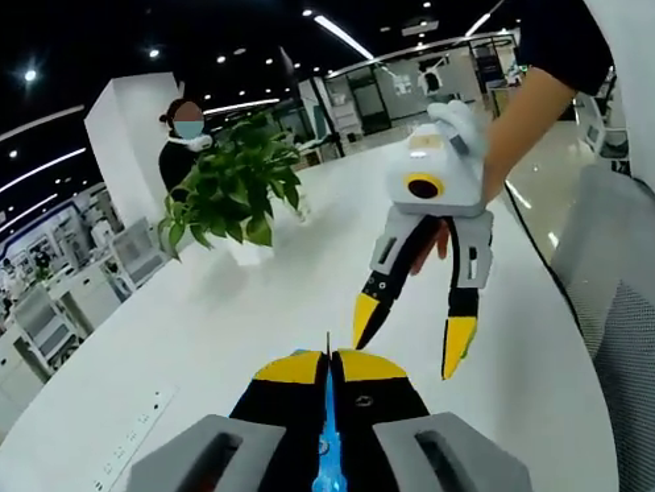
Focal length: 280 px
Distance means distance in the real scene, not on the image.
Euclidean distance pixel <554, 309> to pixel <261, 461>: 14.6 in
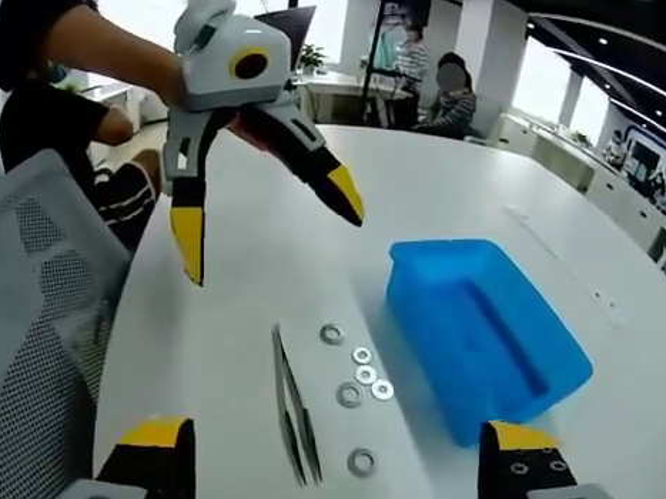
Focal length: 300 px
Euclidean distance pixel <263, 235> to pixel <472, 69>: 174.9 in
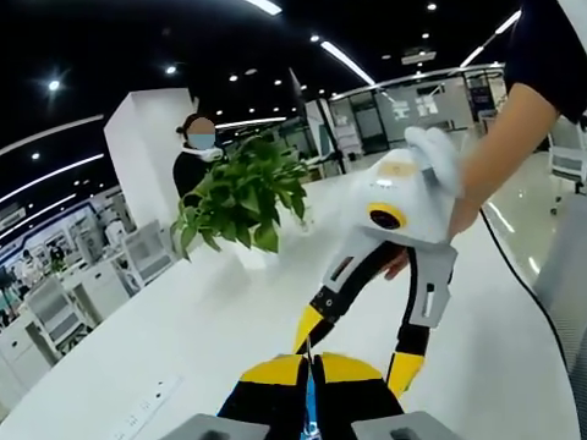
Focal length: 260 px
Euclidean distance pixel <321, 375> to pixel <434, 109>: 247.7 in
